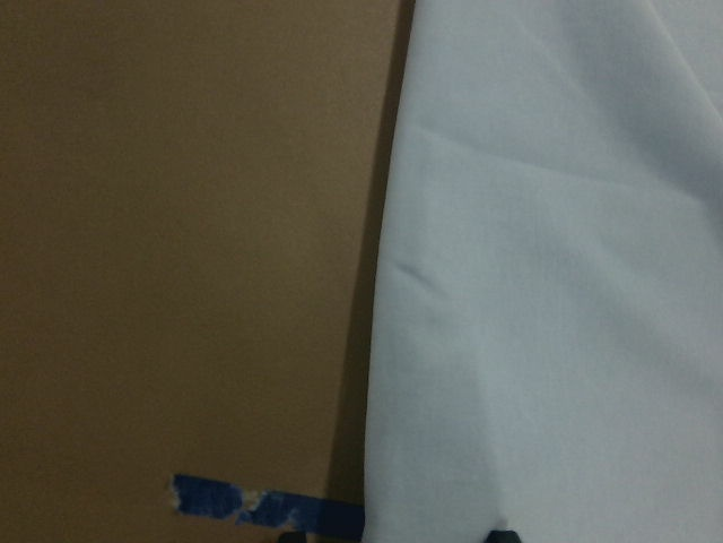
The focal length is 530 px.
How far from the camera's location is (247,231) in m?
0.155

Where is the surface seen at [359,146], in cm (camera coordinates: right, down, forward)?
(-0.1, -4.1, 16.7)

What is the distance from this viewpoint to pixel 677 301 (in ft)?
0.658

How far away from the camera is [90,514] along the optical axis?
137mm

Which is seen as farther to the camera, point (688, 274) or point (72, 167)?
point (688, 274)

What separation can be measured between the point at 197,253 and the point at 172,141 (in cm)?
3.3

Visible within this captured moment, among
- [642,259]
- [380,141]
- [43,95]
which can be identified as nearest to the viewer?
[43,95]

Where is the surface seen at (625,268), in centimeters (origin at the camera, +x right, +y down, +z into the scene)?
(9.7, -0.2, 19.4)

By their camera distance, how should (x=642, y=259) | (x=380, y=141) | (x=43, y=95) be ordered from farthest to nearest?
(x=642, y=259)
(x=380, y=141)
(x=43, y=95)

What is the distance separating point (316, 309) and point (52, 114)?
0.090 metres

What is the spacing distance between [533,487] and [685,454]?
6.8cm

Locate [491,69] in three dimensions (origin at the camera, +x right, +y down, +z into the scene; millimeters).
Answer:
(45, -71, 183)

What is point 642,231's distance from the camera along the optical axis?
7.78 inches

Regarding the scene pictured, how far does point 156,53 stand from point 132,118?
2.0 cm

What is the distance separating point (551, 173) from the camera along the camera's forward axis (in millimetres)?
187

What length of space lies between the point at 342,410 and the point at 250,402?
2.8cm

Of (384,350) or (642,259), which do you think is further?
(642,259)

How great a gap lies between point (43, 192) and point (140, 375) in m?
0.055

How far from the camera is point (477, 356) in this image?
173 millimetres

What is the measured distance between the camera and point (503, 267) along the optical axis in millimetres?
179

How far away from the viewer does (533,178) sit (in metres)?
0.185

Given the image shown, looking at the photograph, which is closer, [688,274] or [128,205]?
[128,205]

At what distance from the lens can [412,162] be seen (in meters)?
0.171
